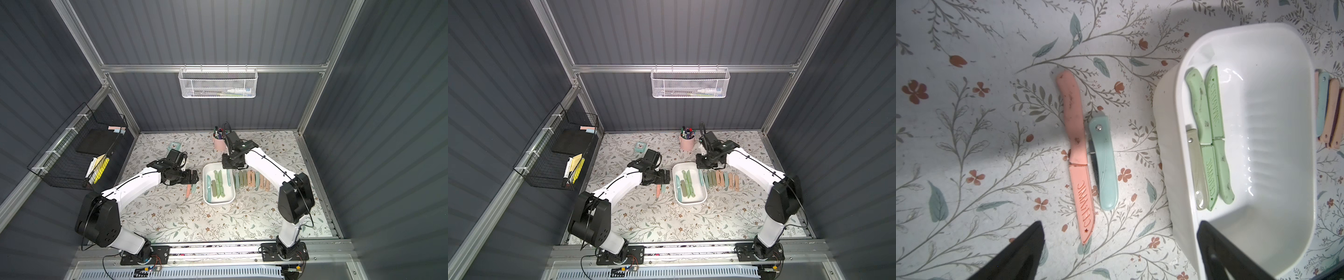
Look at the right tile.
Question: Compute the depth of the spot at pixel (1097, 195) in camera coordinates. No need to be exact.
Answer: 18 cm, roughly.

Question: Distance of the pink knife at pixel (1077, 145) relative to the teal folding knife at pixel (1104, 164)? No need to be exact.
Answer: Estimated: 3 cm.

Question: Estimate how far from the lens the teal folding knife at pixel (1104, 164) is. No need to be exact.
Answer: Looks like 17 cm.

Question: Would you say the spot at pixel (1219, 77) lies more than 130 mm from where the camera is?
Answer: Yes.

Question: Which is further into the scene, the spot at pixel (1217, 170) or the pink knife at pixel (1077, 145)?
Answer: Looks like the spot at pixel (1217, 170).

